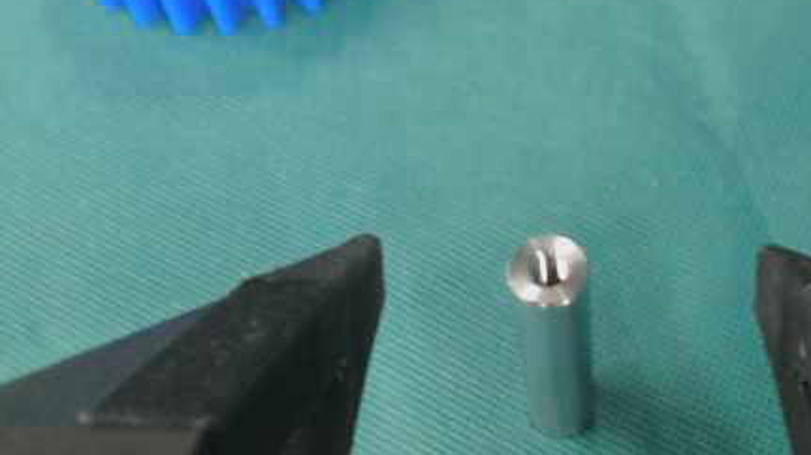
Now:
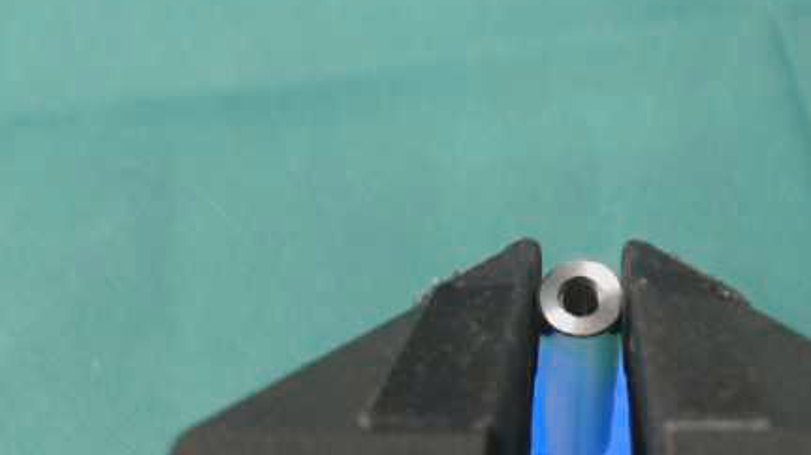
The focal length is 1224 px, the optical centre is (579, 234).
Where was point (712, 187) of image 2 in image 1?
out of view
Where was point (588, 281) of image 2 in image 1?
moved
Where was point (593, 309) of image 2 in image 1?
moved
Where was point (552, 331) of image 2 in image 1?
moved
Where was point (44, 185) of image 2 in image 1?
out of view
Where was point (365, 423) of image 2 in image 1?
on the gripper
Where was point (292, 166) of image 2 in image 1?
out of view
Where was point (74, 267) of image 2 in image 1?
out of view
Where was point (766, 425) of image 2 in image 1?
on the gripper
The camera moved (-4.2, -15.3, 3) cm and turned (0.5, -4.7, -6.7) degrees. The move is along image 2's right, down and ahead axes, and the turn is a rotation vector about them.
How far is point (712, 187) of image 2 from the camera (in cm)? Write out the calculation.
Same point in image 1: out of view, so can't triangulate
Depth ≈ 31.2 cm
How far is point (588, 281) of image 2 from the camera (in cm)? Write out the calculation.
Same point in image 1: it moved, so can't triangulate
Depth ≈ 14.2 cm
